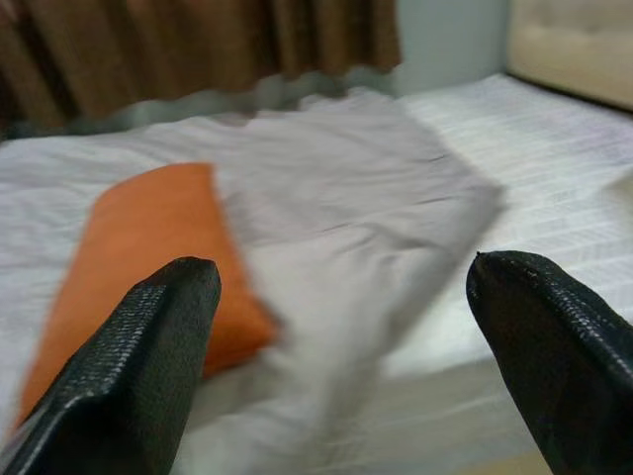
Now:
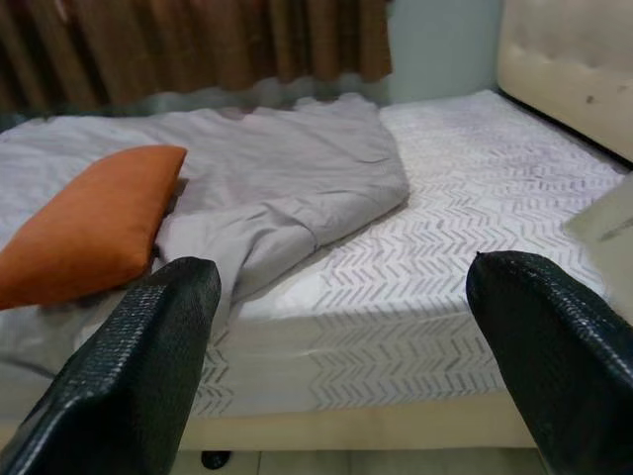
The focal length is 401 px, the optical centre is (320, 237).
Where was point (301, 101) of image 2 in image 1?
[307, 99]
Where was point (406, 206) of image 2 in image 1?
[507, 207]
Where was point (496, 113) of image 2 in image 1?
[523, 97]
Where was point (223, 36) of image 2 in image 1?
[221, 29]
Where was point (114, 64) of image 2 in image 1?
[83, 71]
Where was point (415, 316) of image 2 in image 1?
hidden
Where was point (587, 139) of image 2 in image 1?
out of view
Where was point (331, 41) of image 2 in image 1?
[343, 29]
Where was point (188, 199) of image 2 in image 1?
[231, 226]
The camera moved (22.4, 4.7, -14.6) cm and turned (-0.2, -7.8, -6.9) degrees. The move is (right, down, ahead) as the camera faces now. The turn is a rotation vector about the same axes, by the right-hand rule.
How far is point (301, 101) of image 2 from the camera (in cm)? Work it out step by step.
Match in image 1: (307, 99)
Lens distortion: small
With the camera's turn undone = (307, 99) rotated by (0.2, 7.8, 6.9) degrees = (379, 99)
Disparity in x = 379 − 301 = 78 px
Pixels from centre = 379 − 320 = 59 px
Depth = (focal length × move right − pixels from centre × move ahead) ÷ disparity = (401 × 22.4 − 59 × (-14.6)) ÷ 78 = (8982.4 − (-861.4)) ÷ 78 = 9843.8 ÷ 78 = 126.2 cm
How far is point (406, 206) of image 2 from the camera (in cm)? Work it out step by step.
Match in image 1: (507, 207)
Lens distortion: small
With the camera's turn undone = (507, 207) rotated by (0.2, 7.8, 6.9) degrees = (581, 231)
Disparity in x = 581 − 406 = 175 px
Pixels from centre = 581 − 320 = 261 px
Depth = (focal length × move right − pixels from centre × move ahead) ÷ disparity = (401 × 22.4 − 261 × (-14.6)) ÷ 175 = (8982.4 − (-3810.6)) ÷ 175 = 12793 ÷ 175 = 73.1 cm
